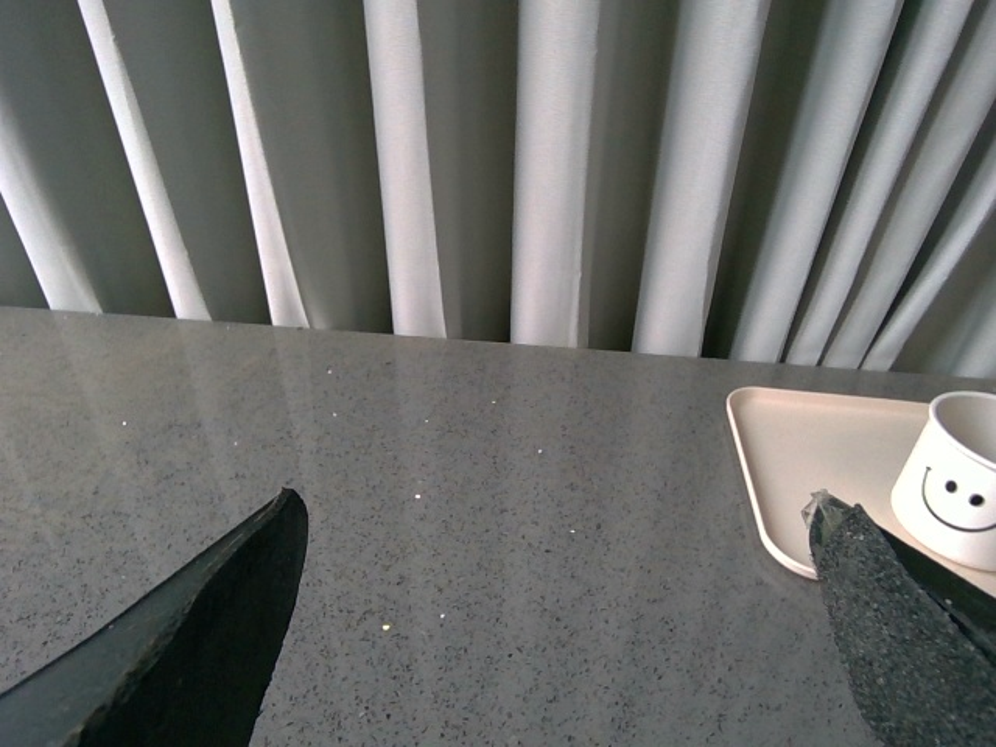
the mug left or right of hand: right
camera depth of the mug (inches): 16.0
